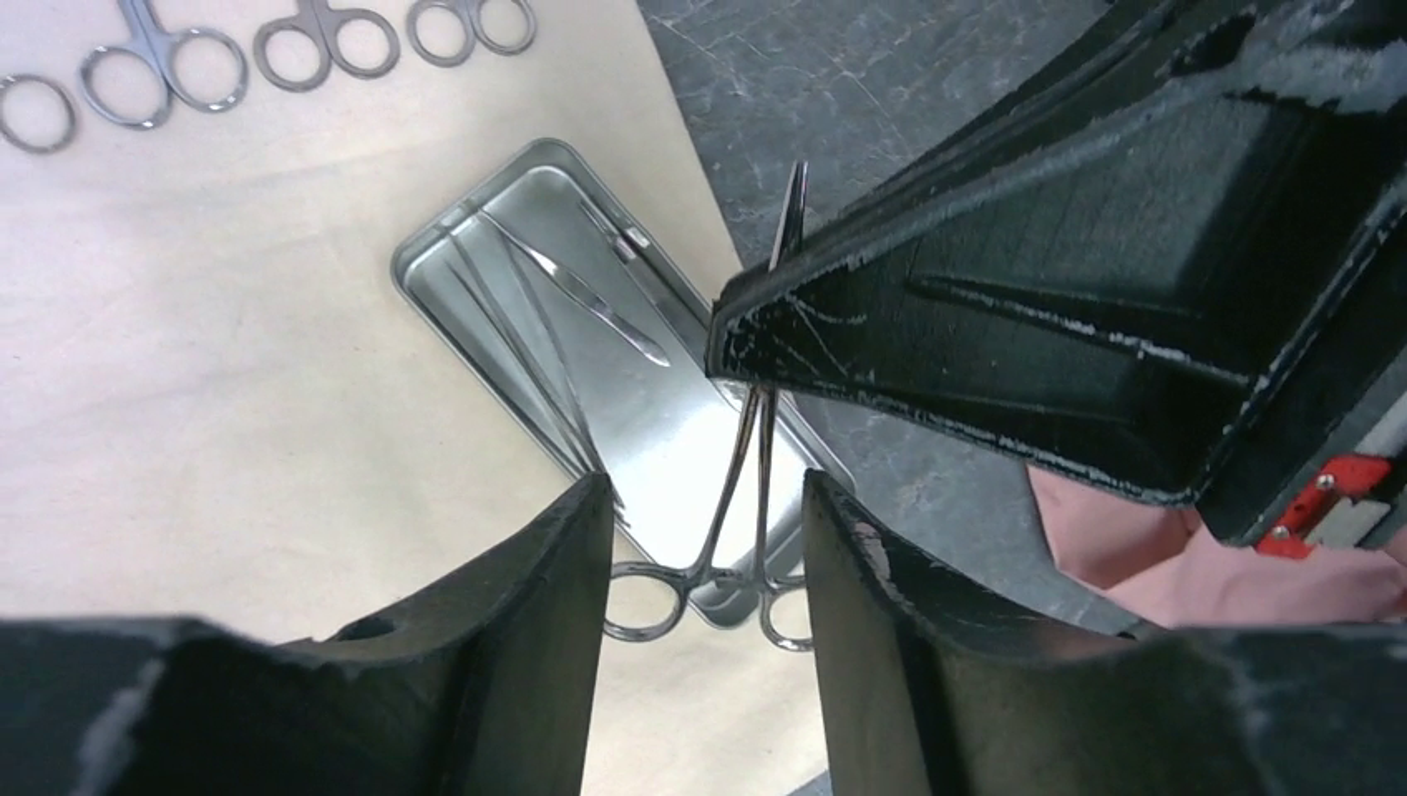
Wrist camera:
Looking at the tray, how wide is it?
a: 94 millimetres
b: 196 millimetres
a
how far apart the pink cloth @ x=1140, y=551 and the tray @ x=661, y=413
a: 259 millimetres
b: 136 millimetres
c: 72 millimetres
a
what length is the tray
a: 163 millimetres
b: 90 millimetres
a
